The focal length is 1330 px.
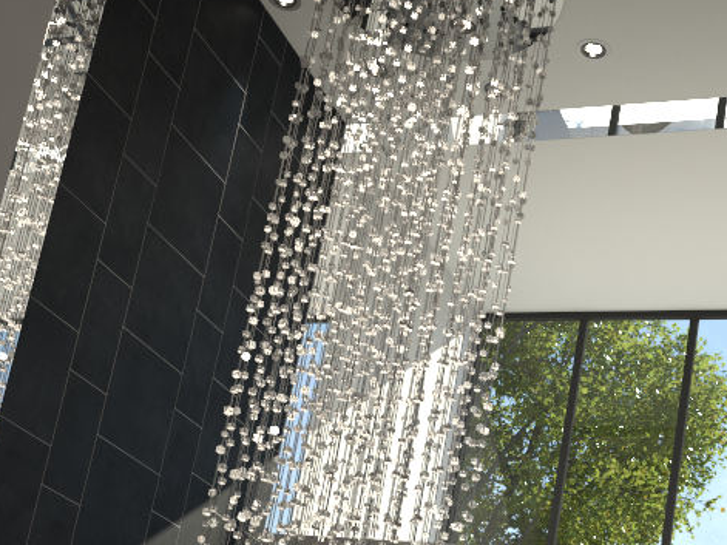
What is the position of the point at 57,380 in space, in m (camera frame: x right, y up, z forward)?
(-1.38, -0.49, 6.13)

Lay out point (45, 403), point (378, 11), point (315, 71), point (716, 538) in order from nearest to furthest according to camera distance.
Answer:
point (45, 403) < point (378, 11) < point (315, 71) < point (716, 538)

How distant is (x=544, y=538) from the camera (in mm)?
9793

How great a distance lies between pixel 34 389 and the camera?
5986 millimetres

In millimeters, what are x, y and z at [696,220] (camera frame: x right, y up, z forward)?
(2221, 339, 9062)

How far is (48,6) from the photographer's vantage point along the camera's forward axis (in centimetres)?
628

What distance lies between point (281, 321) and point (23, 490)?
140cm

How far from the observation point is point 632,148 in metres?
8.50

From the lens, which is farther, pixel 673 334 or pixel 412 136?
pixel 673 334

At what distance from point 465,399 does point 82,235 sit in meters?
1.91

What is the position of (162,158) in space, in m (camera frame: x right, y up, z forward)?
(-0.99, 0.54, 7.00)

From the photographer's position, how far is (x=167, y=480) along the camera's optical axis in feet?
22.5

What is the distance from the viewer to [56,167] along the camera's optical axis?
6242 millimetres

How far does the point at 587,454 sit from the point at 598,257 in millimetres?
1474

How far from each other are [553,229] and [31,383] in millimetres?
4597

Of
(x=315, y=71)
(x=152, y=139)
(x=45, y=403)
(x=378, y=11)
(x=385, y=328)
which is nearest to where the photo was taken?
(x=45, y=403)

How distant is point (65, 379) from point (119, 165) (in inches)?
43.3

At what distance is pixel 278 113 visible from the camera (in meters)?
8.10

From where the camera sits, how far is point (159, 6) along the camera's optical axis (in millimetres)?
7064

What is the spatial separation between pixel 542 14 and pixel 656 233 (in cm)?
231

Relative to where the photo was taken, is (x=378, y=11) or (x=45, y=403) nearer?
(x=45, y=403)

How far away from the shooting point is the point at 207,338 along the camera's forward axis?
287 inches

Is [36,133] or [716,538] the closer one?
[36,133]
